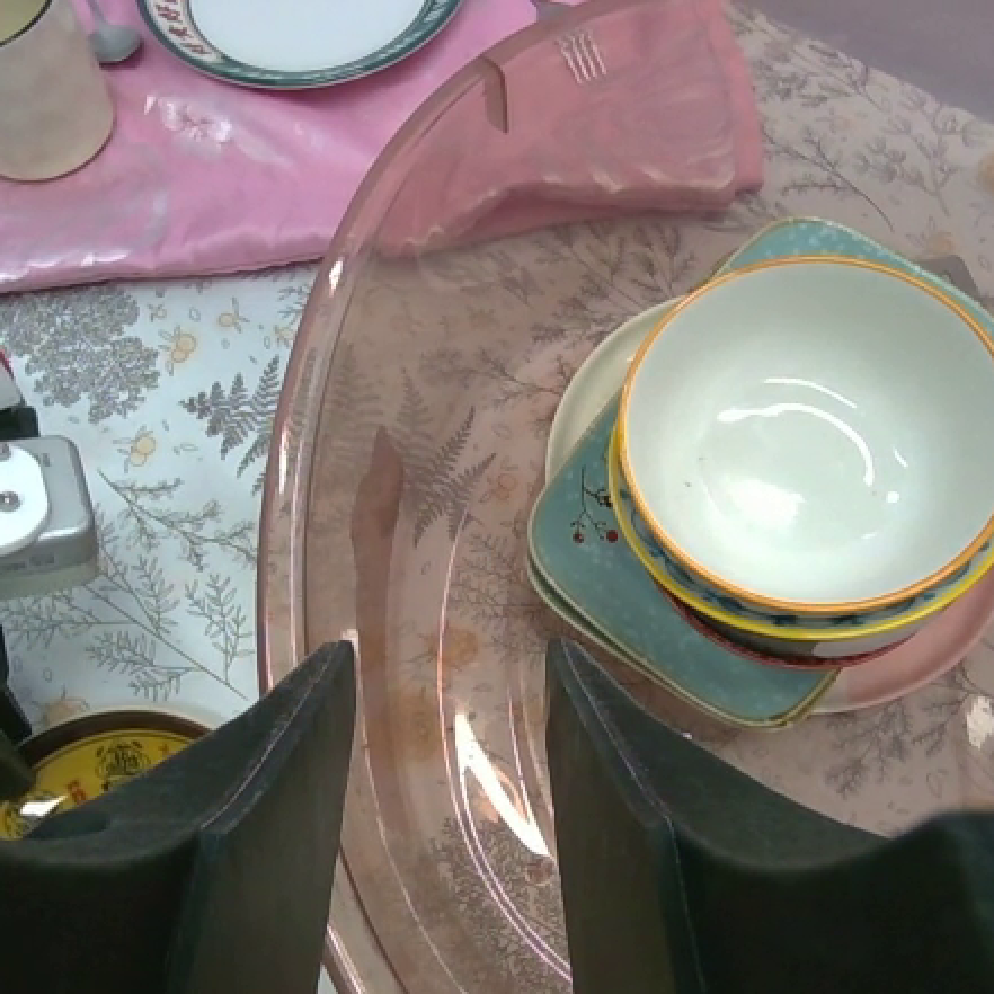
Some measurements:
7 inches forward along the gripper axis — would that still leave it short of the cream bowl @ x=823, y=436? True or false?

False

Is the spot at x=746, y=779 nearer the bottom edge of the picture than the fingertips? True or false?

True

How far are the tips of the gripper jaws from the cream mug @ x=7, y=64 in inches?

About 16.8 inches

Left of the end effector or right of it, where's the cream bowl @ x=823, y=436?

Right

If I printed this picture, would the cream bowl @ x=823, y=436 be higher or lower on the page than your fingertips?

Higher

